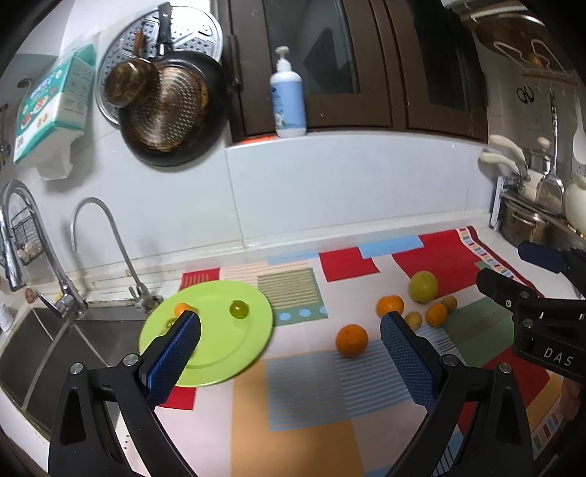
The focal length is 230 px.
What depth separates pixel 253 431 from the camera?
0.581 feet

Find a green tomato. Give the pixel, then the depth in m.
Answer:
(239, 308), 0.324 m

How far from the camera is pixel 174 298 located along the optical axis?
36.6cm

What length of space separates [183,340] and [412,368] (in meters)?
0.10

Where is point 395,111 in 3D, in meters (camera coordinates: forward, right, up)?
(0.412, 0.244, 0.322)

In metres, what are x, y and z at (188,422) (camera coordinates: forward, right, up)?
(0.181, -0.117, -0.198)

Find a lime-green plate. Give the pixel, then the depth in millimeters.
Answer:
(227, 345), 285 millimeters

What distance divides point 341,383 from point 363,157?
386mm

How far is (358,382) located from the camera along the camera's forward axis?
0.22m

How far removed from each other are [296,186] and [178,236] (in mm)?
263

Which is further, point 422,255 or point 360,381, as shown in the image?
point 422,255

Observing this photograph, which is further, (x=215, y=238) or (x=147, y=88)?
(x=215, y=238)

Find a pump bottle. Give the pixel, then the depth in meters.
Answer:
[288, 99], 0.340 meters

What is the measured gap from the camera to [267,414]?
0.644 ft

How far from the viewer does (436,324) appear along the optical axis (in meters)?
0.25

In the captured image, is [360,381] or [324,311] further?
[324,311]

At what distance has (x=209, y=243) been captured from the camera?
45.0 cm

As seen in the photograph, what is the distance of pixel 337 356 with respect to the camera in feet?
0.85

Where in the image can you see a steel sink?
(55,341)

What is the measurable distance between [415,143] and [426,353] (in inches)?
18.32

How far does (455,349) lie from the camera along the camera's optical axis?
8.64 inches
